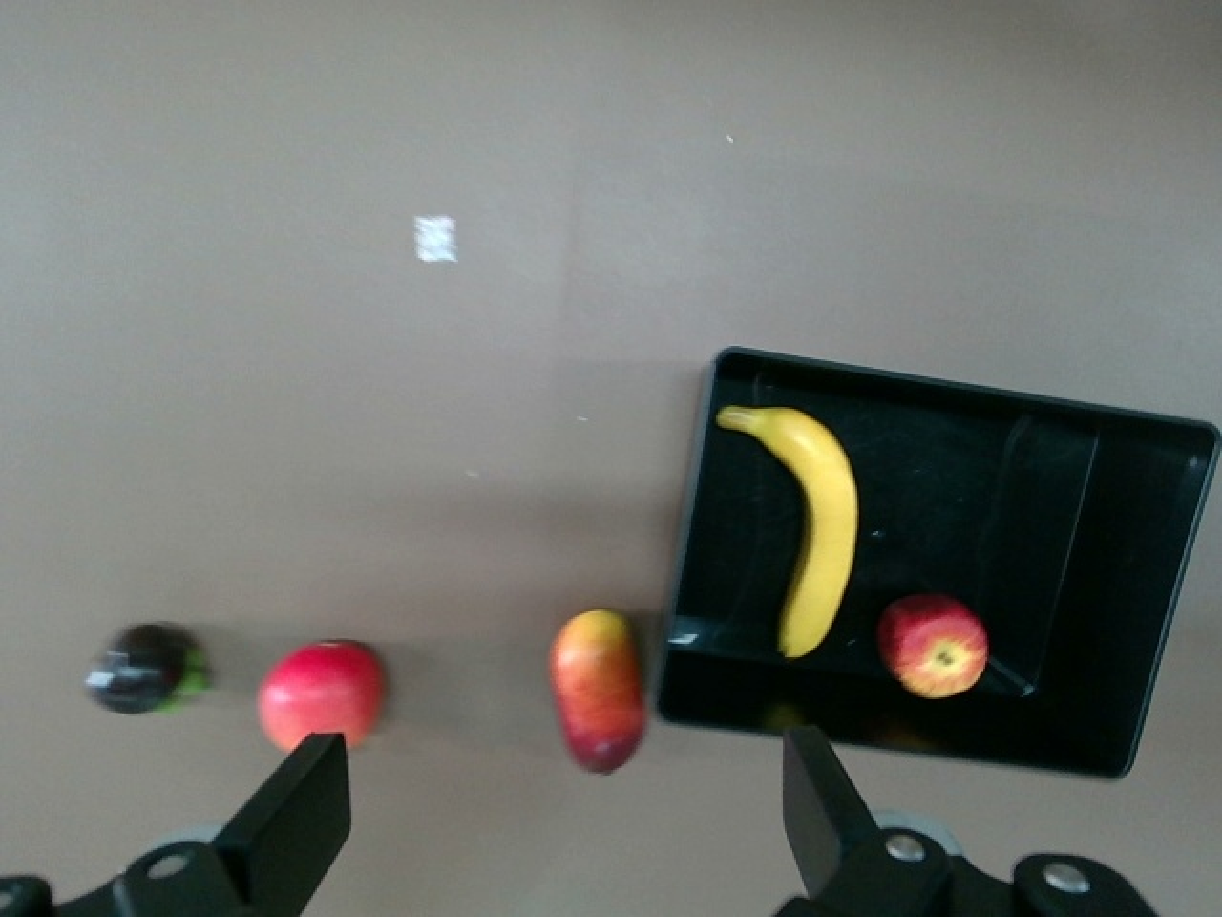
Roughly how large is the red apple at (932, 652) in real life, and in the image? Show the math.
Physical size ≈ 7.1 cm
Edge pixels: (932, 595), (932, 698)
Apparent size = 698 − 595 = 103 px
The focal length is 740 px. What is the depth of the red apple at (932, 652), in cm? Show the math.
Distance = focal length × physical size ÷ apparent size = 740 × 7.1 ÷ 103 = 51.0 cm
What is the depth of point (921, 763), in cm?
59.2
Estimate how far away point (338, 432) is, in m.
0.54
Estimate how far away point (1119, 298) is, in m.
0.53
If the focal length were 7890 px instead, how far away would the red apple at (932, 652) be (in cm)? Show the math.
Distance = focal length × physical size ÷ apparent size = 7890 × 7.1 ÷ 103 = 543.9 cm
